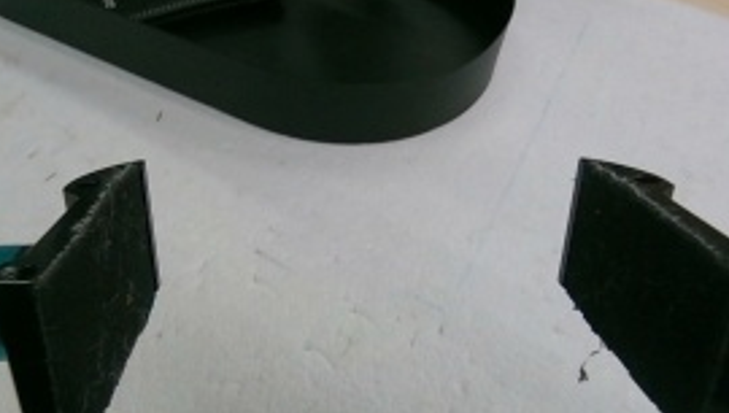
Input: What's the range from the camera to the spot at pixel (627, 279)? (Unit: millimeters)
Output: approx. 98 millimetres
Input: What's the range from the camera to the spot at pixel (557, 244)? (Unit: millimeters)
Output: approx. 215 millimetres
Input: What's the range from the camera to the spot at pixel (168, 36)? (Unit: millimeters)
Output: approx. 220 millimetres
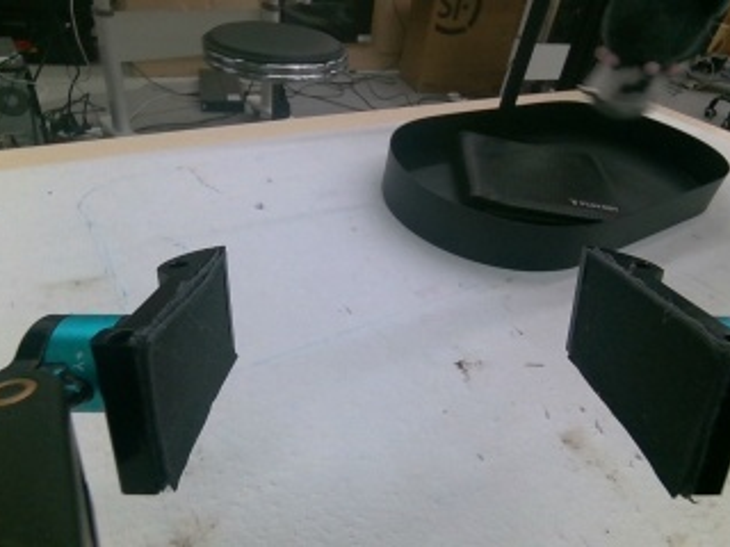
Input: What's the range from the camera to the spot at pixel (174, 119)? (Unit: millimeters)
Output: approx. 1843 millimetres
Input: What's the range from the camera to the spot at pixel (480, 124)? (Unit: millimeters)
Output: approx. 393 millimetres
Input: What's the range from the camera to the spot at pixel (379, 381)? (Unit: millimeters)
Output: approx. 199 millimetres
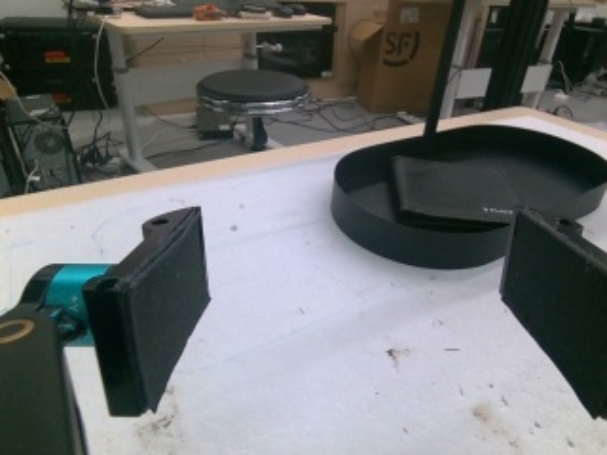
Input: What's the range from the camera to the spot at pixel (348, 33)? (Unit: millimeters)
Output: approx. 2587 millimetres
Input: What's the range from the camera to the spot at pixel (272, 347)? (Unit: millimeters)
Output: approx. 218 millimetres
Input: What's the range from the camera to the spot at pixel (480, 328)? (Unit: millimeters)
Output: approx. 235 millimetres
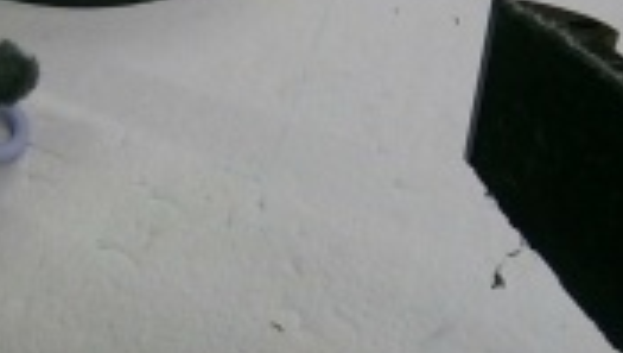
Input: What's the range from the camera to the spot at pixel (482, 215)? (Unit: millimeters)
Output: approx. 215 millimetres
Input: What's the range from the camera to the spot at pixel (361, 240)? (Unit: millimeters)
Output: approx. 203 millimetres
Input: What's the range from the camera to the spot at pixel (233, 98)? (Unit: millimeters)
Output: approx. 225 millimetres
